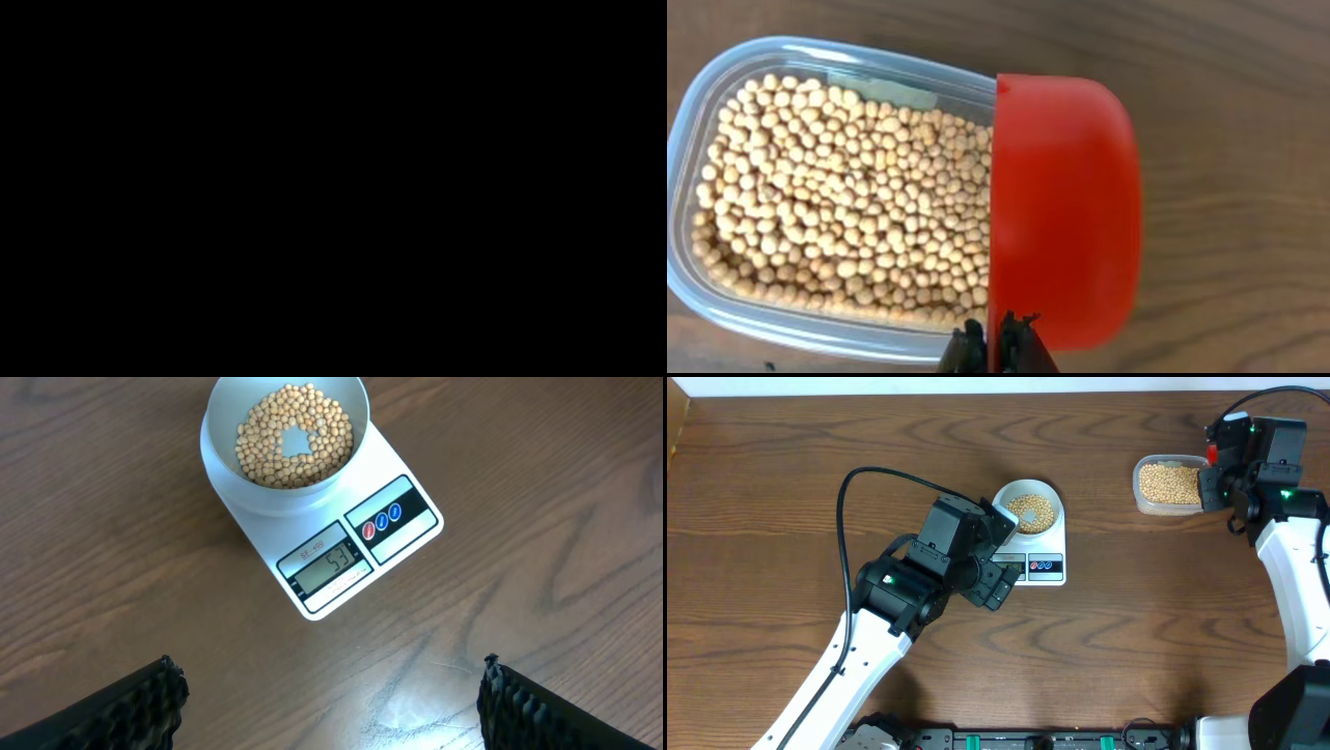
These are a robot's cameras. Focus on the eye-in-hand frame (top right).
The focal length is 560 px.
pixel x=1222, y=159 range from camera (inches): 13.7
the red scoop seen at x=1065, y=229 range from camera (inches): 4.1
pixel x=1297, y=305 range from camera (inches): 13.4
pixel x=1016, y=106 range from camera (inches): 4.4
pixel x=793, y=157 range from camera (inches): 9.0
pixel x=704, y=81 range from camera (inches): 8.2
